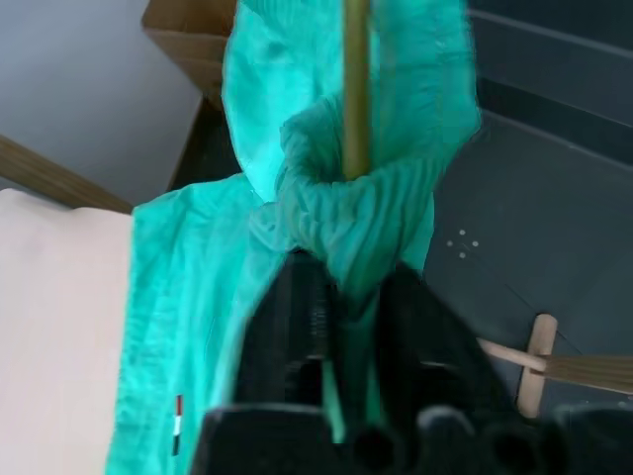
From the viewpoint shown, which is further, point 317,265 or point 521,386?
point 521,386

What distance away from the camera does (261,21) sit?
0.490 ft

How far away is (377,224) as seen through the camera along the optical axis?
73 mm

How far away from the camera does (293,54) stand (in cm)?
14.6

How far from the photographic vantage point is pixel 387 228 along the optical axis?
0.074m

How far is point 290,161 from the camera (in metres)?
0.090

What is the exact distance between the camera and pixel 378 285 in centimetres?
7.5

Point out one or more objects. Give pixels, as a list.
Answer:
- wire hanger (356,90)

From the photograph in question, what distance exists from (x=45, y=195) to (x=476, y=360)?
606 millimetres

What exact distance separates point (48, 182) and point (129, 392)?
42.8cm

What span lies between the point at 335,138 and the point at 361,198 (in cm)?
2.9

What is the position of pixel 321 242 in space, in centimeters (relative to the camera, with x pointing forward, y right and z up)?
(7.6, 0.2, -0.1)

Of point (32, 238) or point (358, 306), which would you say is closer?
point (358, 306)

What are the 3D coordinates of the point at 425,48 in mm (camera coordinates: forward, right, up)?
(107, 31, 52)

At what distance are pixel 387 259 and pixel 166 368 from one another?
20.7 cm

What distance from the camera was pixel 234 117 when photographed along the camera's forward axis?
15.9 centimetres

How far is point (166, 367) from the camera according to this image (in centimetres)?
23.8

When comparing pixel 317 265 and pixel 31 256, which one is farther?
pixel 31 256
